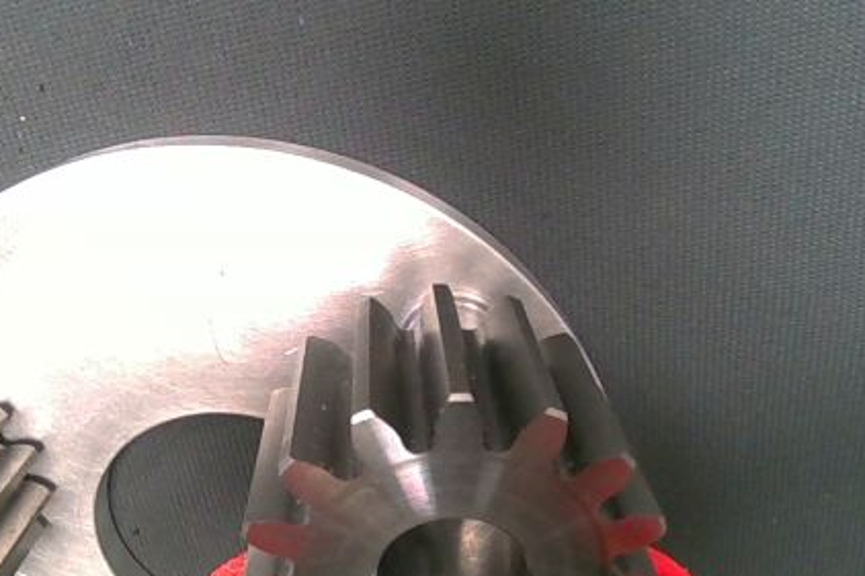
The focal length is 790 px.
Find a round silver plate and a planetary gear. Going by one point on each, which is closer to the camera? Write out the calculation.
Round silver plate: pixel (146, 283), depth ≈ 11.9 cm
Planetary gear: pixel (429, 556), depth ≈ 8.7 cm
Comparison: 8.7 < 11.9
Closer to the camera: planetary gear
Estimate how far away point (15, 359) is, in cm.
12.6
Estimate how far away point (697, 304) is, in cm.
12.6
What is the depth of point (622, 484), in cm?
7.5
